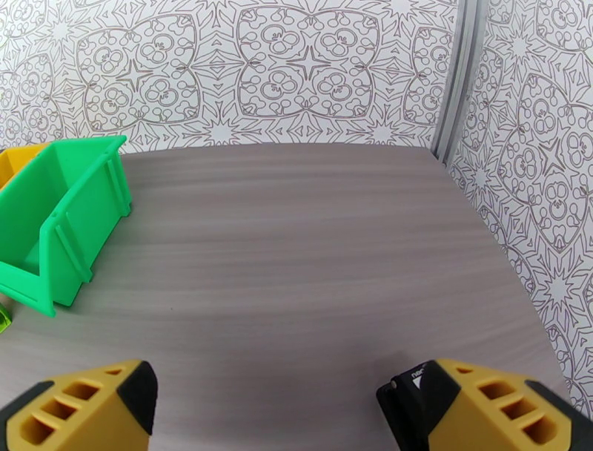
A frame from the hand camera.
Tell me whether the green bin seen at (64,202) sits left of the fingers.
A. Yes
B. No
A.
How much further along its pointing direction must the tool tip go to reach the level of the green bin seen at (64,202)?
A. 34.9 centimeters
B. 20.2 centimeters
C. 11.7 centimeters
C.
